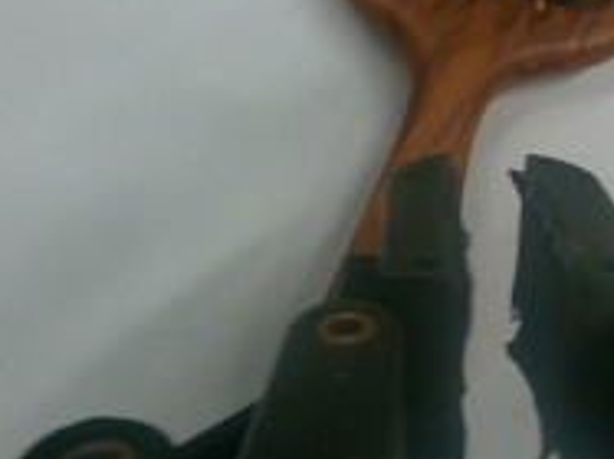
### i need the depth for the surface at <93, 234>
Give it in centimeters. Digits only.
18.5

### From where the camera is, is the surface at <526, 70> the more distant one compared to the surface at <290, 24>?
No

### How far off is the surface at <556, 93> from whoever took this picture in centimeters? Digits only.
17.6

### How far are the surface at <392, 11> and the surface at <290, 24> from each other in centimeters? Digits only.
3.2

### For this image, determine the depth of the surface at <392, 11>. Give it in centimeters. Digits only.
17.0

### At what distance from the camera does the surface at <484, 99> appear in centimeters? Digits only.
16.4

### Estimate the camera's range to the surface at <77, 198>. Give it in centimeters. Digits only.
18.8

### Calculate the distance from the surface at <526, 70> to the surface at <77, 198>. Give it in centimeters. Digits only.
11.5

